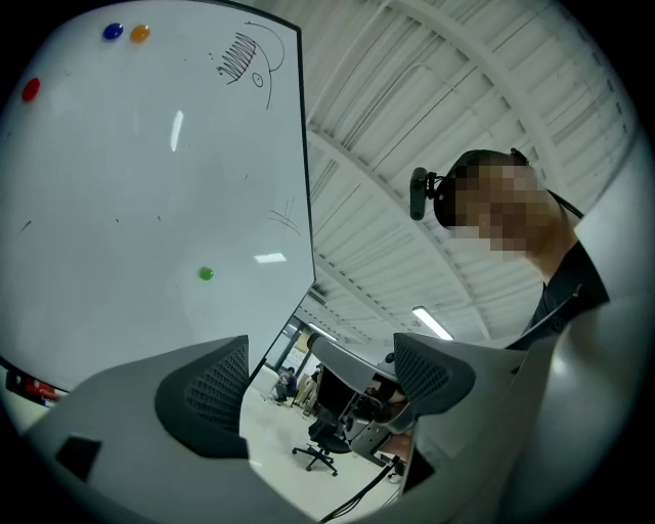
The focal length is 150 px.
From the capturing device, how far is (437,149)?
1041 millimetres

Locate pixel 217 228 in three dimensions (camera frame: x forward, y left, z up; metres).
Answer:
(0.364, 0.295, 0.092)

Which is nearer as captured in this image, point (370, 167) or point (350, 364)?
point (350, 364)

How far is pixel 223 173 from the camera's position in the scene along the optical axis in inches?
12.24

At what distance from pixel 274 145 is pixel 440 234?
6.477ft

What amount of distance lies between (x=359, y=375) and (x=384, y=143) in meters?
1.797

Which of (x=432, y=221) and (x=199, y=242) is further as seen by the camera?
(x=432, y=221)

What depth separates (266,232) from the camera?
547 mm

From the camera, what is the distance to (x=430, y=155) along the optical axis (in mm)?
1111

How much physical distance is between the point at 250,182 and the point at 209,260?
0.252 metres

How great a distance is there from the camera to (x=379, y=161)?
55.58 inches

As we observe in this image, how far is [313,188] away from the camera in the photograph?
6.854 feet

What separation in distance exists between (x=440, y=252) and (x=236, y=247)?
2.190 m

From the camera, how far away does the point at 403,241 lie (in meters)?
1.953

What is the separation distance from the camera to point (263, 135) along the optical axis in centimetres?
34.6

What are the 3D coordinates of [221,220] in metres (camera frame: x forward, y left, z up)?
(0.366, 0.284, 0.114)

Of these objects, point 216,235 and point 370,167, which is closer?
point 216,235
